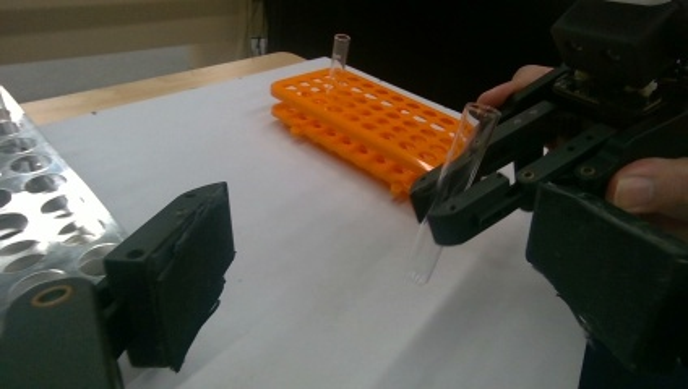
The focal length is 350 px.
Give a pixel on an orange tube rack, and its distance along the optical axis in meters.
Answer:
(365, 122), 0.359 meters

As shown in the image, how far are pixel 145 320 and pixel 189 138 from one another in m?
0.343

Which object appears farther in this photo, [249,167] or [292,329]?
[249,167]

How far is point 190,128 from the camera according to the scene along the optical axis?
38.8 cm

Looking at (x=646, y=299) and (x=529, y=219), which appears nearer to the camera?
(x=646, y=299)

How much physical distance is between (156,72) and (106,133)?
70.95 inches

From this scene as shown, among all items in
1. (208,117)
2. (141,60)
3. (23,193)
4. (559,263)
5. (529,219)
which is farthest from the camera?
(141,60)

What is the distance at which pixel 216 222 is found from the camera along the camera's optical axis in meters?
0.087

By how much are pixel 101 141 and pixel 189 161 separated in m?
0.090

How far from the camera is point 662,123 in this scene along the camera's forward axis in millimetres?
145

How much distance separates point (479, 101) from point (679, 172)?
0.097 metres

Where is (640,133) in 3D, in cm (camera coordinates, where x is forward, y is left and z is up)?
(14.7, -12.4, 2.6)

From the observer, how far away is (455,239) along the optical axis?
0.162 meters

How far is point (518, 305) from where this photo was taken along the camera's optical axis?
0.267 metres

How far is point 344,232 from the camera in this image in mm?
300

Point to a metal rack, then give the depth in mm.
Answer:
[33, 213], 170 mm

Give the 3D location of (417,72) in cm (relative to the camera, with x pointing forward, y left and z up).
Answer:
(120.0, -25.3, 41.9)

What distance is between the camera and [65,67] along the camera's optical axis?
5.272 feet

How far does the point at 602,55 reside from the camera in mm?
160
